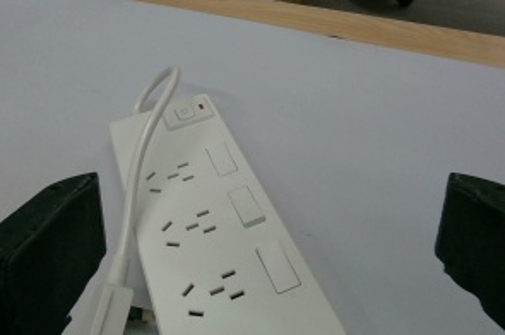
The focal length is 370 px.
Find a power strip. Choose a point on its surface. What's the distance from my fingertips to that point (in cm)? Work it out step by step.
Where the fingertips would meet: at (265, 183), depth ≈ 11.2 cm
Power strip: at (245, 313), depth ≈ 18.9 cm
Forward = object depth − fingertip depth = 18.9 − 11.2 = 7.7 cm
Right of the fingertips ≈ -0.4 cm
Down from the fingertips ≈ 7.1 cm
Total distance = √(forward² + right² + down²) = √(7.7² + (-0.4)² + 7.1²) = 10.5 cm
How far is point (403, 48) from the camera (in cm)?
40.7
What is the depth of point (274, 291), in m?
0.195
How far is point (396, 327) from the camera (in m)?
0.202
